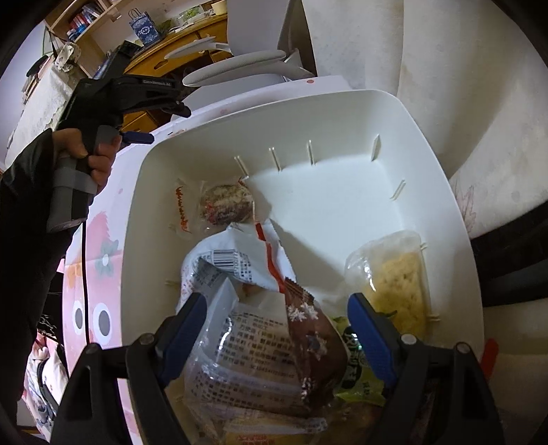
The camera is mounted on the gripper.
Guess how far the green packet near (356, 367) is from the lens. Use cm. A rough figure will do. 11 cm.
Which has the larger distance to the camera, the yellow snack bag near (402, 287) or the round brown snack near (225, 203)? The round brown snack.
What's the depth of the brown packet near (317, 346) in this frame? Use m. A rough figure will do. 0.10 m.
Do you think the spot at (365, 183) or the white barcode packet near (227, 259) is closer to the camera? The white barcode packet near (227, 259).
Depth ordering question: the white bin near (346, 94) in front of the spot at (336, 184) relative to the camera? Yes.
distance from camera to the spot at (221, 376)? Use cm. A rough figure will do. 11 cm.
